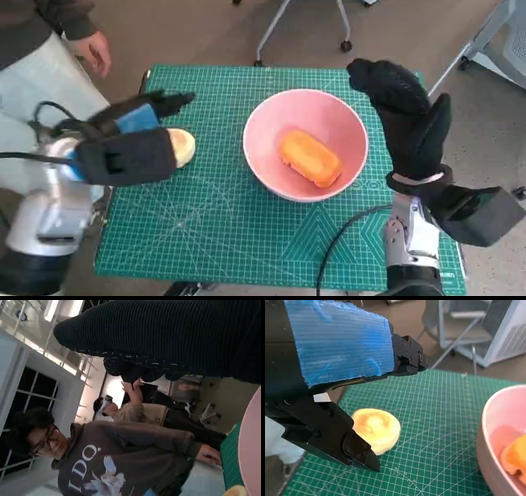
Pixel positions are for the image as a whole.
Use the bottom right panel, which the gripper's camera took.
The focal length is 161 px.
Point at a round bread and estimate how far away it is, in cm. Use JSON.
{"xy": [376, 428], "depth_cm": 22.1}
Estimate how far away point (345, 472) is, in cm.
23.1
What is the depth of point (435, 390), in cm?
34.3
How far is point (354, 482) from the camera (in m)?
0.222
